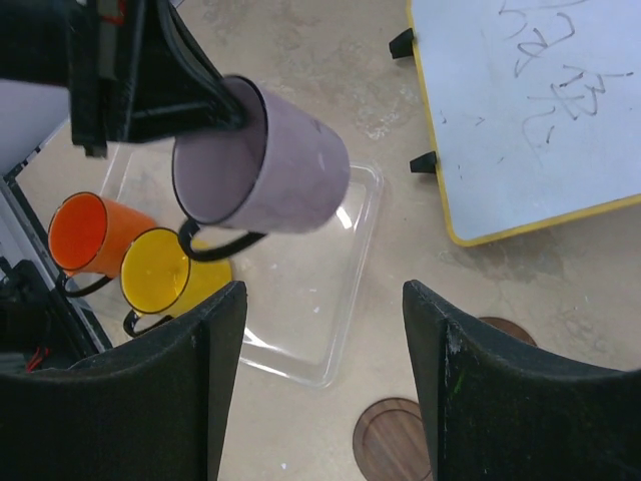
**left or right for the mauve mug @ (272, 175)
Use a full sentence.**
To line up with the mauve mug @ (272, 175), the gripper must shift left.

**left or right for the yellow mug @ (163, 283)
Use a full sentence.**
To line up with the yellow mug @ (163, 283), the gripper must shift left.

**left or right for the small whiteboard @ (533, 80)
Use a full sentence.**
To line up with the small whiteboard @ (533, 80), the gripper must shift right.

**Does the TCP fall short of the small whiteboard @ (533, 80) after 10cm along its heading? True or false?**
true

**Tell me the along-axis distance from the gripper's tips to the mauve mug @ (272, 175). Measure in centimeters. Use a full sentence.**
The axial distance from the jaws to the mauve mug @ (272, 175) is 8cm.

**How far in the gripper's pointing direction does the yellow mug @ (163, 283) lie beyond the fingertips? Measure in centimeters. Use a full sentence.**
Looking down the gripper's axis, the fingertips are behind the yellow mug @ (163, 283) by 16cm.

